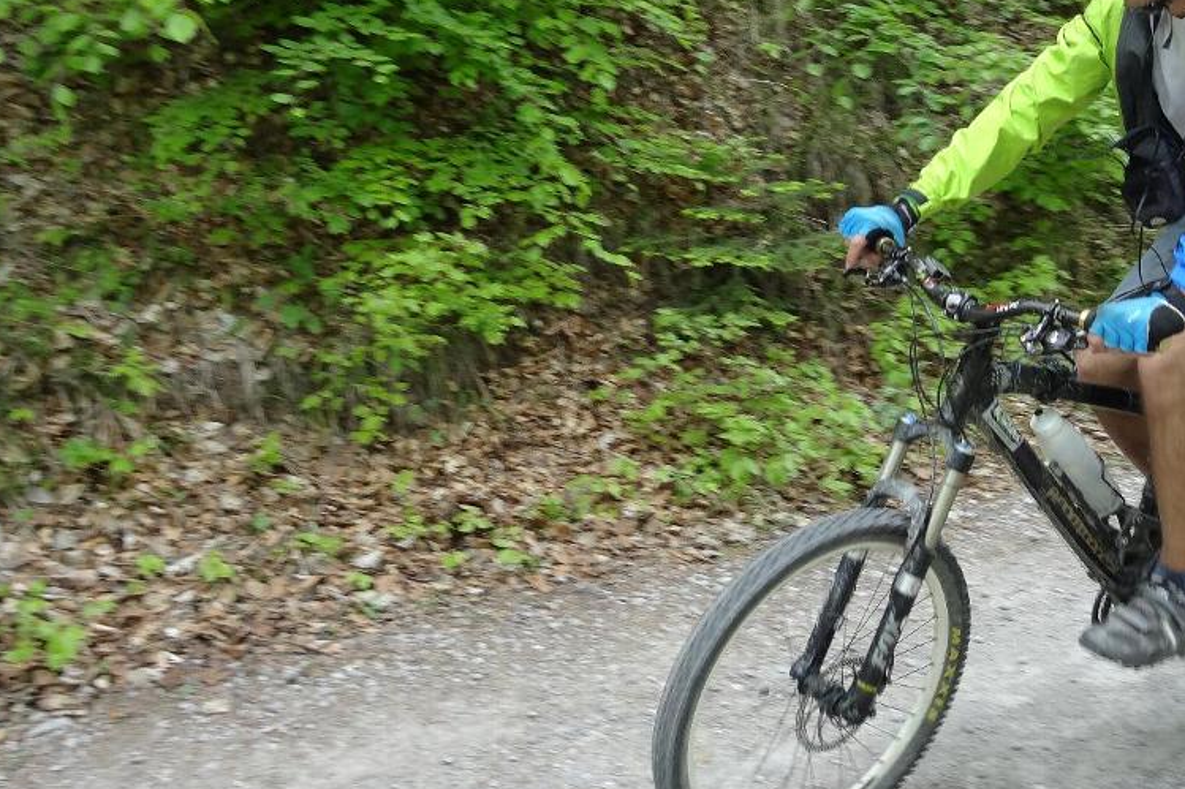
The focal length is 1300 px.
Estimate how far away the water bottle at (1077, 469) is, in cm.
353.3
